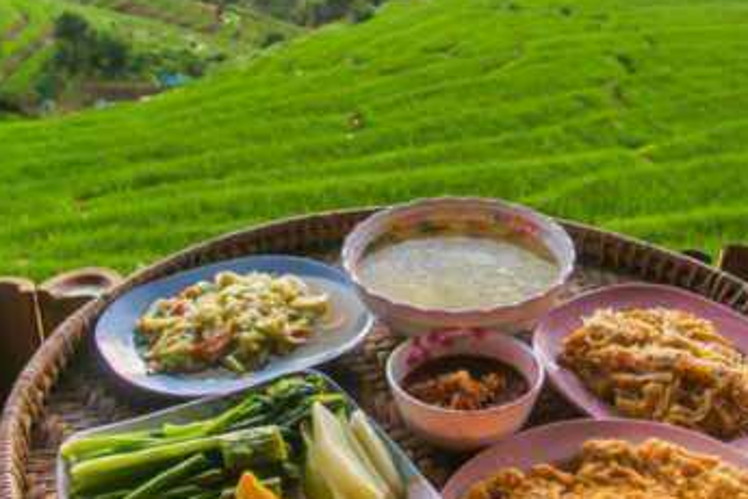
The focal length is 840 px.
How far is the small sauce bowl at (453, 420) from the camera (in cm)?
56.3
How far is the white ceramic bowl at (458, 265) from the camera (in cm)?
68.0
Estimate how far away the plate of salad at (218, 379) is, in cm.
66.2
